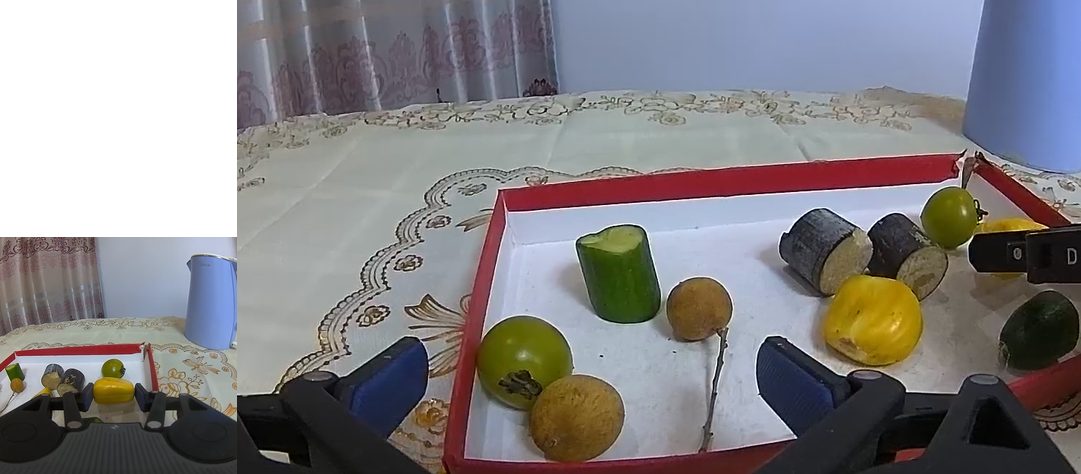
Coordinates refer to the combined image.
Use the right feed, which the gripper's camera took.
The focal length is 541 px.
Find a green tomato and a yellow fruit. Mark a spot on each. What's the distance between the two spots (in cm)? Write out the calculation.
Green tomato: pixel (525, 359), depth ≈ 17.9 cm
Yellow fruit: pixel (872, 319), depth ≈ 19.4 cm
Gap across the image ≈ 13.6 cm
Depth gap = 19.4 - 17.9 = 1.5 cm
Total distance = sqrt(gap across the image^2 + depth gap^2) = sqrt(13.6^2 + 1.5^2) = 13.7 cm
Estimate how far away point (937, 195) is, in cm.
26.7
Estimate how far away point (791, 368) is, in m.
0.12
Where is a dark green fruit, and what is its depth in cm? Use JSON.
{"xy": [1040, 330], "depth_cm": 16.5}
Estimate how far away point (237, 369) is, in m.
0.21
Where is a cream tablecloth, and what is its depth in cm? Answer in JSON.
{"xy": [295, 225], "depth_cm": 35.3}
